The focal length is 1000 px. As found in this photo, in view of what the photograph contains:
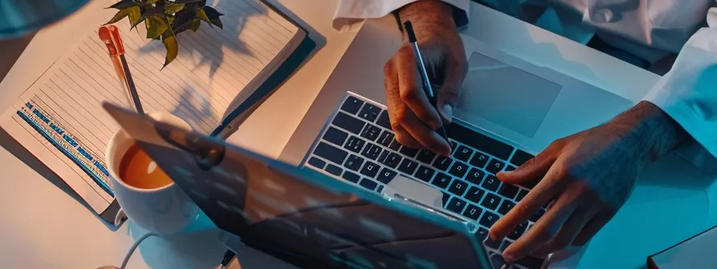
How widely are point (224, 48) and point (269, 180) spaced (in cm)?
49

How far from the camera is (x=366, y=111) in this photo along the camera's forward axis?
1.29 meters

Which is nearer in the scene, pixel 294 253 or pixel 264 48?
pixel 294 253

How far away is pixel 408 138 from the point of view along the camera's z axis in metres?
1.23

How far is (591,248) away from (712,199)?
0.17 m

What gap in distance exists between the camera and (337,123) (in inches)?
50.7

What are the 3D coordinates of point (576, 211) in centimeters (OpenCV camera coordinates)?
(25, 9, 113)

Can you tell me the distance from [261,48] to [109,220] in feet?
0.96

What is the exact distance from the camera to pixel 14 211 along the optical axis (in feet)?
4.29

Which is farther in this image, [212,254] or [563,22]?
[563,22]

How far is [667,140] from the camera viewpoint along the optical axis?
121 centimetres

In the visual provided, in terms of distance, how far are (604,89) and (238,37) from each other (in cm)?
49

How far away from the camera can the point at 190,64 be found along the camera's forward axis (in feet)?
4.49

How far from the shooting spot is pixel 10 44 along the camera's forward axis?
2.47 meters

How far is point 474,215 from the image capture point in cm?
119

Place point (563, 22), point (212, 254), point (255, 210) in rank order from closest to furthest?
point (255, 210)
point (212, 254)
point (563, 22)

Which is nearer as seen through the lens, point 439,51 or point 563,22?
point 439,51

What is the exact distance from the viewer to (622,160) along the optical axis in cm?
118

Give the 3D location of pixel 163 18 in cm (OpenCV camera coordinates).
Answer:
(-25, -15, 136)

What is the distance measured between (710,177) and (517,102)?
0.86 ft

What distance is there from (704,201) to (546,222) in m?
0.23

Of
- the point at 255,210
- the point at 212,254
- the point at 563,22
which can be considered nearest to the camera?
the point at 255,210

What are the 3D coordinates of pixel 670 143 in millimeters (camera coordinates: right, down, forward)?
(389, 11, 1214)
